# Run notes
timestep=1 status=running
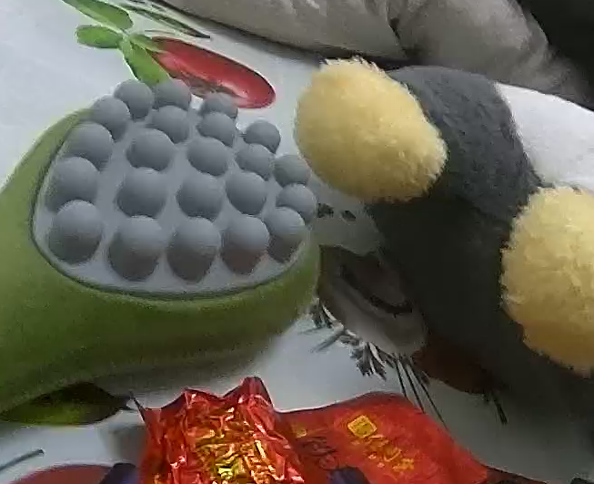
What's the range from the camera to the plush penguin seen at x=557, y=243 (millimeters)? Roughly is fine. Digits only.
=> 179
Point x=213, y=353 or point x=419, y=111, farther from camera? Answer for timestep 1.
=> point x=419, y=111
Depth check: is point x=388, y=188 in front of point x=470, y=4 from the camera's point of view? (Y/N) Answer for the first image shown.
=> Y.
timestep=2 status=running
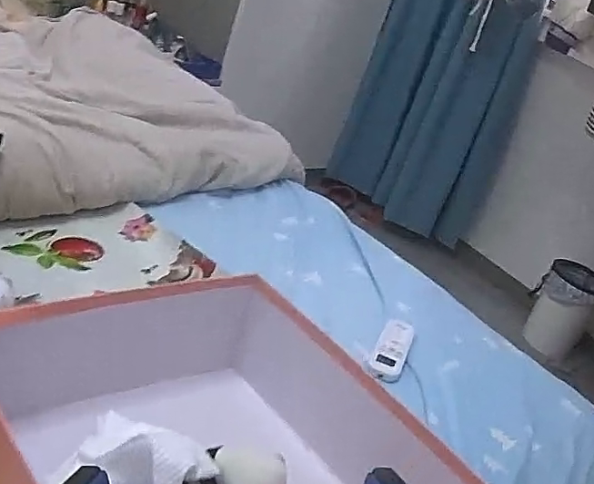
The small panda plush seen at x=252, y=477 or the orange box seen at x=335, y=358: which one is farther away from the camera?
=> orange box
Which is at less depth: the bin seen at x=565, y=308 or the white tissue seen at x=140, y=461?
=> white tissue
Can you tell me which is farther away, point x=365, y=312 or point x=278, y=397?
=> point x=365, y=312
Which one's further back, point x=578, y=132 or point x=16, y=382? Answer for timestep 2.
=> point x=578, y=132
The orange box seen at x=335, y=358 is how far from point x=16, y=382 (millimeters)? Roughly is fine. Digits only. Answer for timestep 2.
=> 280
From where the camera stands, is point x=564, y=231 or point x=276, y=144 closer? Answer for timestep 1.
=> point x=564, y=231
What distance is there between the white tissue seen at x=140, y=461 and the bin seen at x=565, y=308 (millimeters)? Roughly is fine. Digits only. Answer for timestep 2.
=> 1971
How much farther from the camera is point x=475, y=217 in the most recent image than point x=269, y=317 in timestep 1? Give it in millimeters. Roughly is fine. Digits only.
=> 2423
